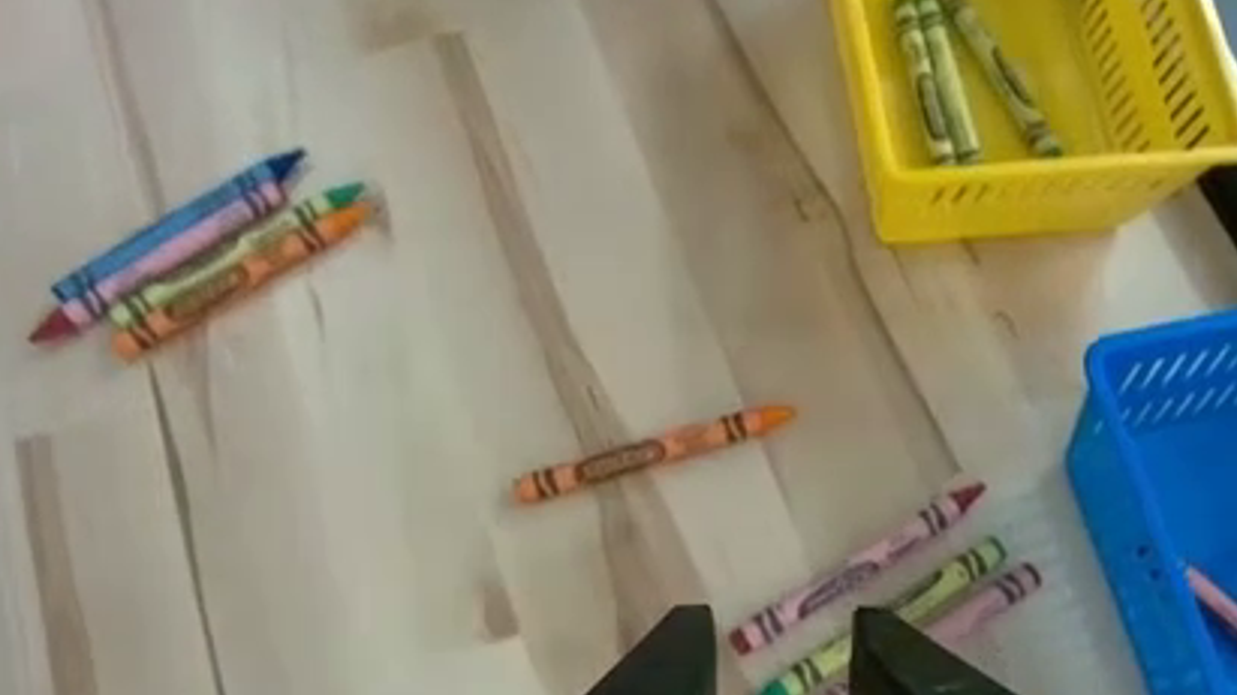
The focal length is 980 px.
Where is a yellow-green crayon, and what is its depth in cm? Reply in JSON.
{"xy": [1003, 76], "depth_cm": 34.5}
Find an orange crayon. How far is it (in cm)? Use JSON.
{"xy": [281, 251], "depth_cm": 31.8}
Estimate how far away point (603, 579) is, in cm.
29.5
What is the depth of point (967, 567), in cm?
29.3
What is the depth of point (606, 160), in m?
0.341
